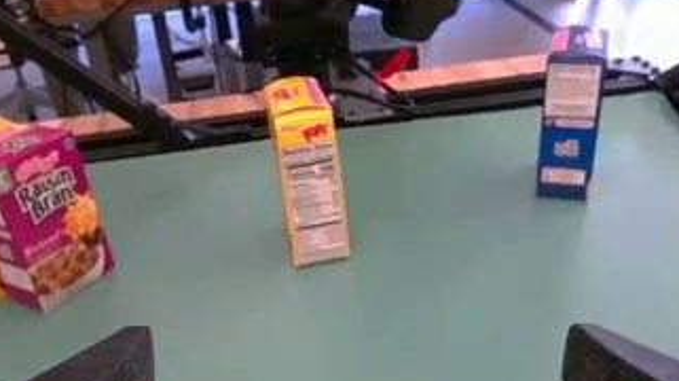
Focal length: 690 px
Compute the depth of the surface at x=669, y=164 in camera coordinates. Tell me briefly.

Roughly 63 cm from the viewpoint.

Distance from camera: which is greater, the surface at x=282, y=60 or the surface at x=496, y=259? Tell me briefly.

That would be the surface at x=282, y=60.

The surface at x=381, y=335 or the surface at x=551, y=212, farther from camera? Tell me briefly.

It would be the surface at x=551, y=212.

camera to the surface at x=625, y=252 distance pls
Tell me briefly.

Estimated at 51 cm.

Guess how far the surface at x=267, y=225 is from the lens. Tell me briefly.

Depth: 59 cm.

Measure the straight-line distance from the surface at x=282, y=60 to the surface at x=267, y=225. Tell me briefly.

About 17 cm apart.

Please compute the straight-line distance between the surface at x=625, y=252 and the surface at x=496, y=259. Tell me briefly.

They're about 9 cm apart.

